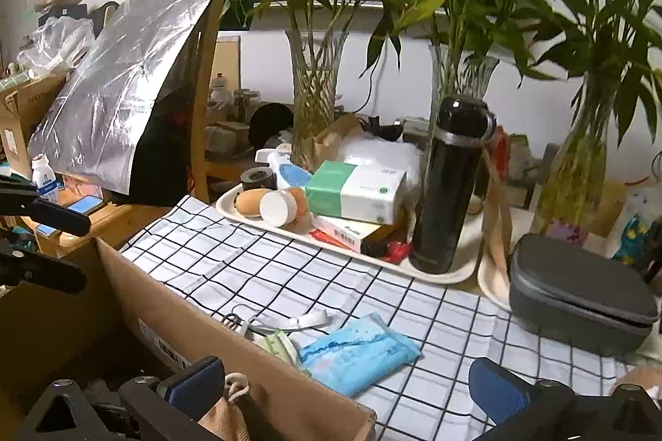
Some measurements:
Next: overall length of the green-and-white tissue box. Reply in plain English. around 13.8 cm
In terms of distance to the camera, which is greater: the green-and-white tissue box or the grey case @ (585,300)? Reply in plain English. Probably the green-and-white tissue box.
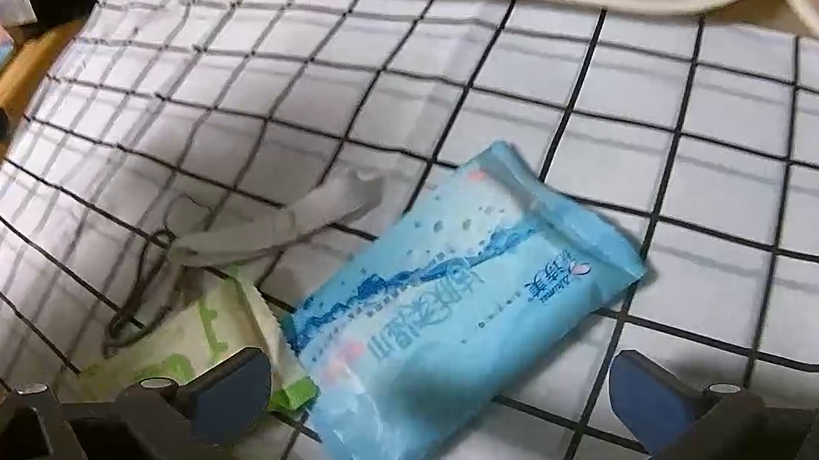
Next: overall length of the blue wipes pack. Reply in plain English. around 12.5 cm
